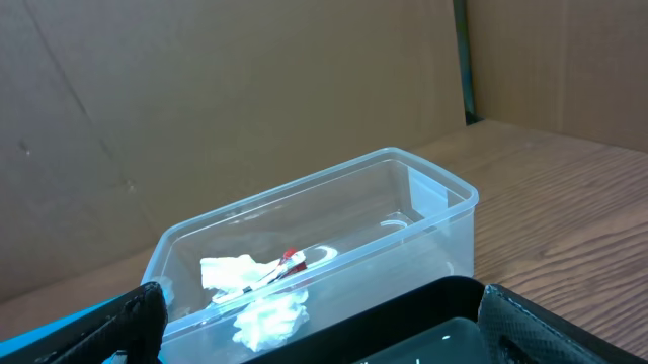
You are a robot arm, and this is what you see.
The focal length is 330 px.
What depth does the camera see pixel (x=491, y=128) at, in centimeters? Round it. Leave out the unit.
66
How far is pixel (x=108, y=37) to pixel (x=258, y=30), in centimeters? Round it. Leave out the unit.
22
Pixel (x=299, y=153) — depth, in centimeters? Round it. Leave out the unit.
63
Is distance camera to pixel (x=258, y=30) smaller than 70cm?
yep
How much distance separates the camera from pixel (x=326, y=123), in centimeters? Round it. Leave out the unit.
62
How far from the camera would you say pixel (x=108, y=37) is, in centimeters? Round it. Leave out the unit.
48
